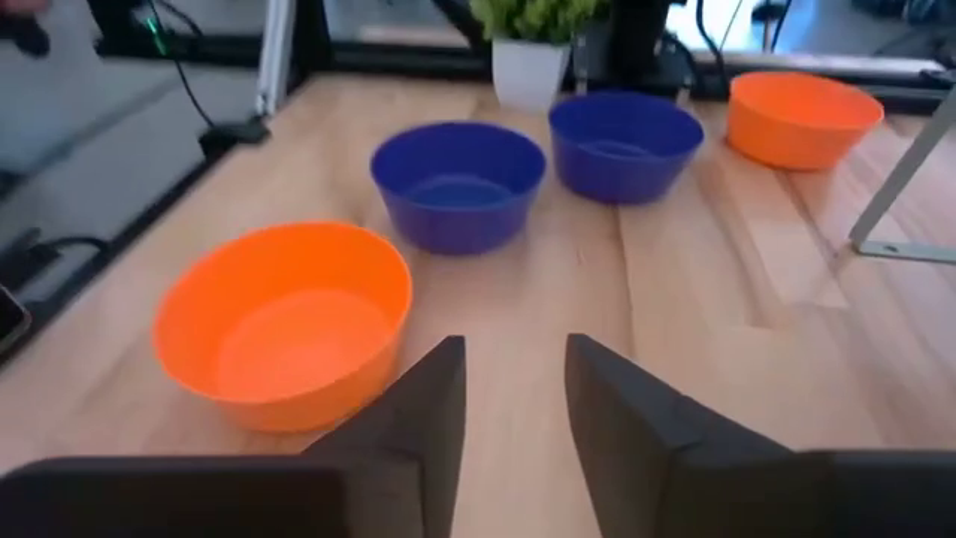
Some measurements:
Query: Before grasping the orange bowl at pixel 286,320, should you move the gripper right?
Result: No
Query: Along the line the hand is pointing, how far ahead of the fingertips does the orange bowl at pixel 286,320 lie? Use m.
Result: The orange bowl at pixel 286,320: 0.15 m.
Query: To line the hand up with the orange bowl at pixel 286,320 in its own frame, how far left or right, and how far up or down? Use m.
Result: Go 0.12 m left and 0.07 m down.
